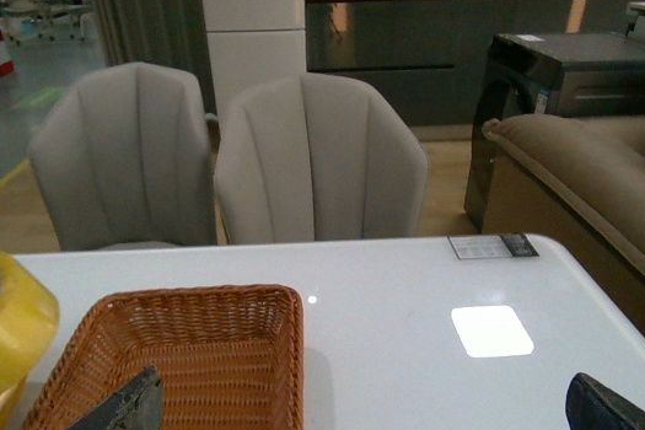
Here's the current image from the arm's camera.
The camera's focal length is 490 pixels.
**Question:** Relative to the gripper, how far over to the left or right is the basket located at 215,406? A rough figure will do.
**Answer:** 12cm left, approximately.

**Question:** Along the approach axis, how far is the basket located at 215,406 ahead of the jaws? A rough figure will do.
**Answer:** 30cm along the approach axis.

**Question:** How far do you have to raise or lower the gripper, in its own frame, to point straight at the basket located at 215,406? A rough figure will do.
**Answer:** It's 30cm down.

